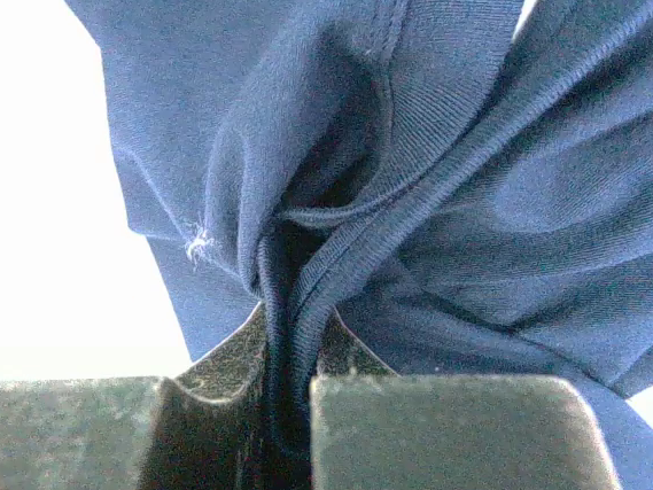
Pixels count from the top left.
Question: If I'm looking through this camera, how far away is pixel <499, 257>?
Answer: Approx. 14.1 cm

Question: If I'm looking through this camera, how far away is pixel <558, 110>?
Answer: Approx. 11.9 cm

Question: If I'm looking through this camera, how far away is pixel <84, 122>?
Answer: Approx. 20.3 cm

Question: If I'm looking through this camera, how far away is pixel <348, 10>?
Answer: Approx. 11.1 cm

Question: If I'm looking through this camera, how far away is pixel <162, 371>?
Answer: Approx. 24.5 cm

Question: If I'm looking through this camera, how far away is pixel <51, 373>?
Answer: Approx. 27.5 cm

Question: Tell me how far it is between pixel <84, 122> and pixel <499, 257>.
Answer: Approx. 18.6 cm

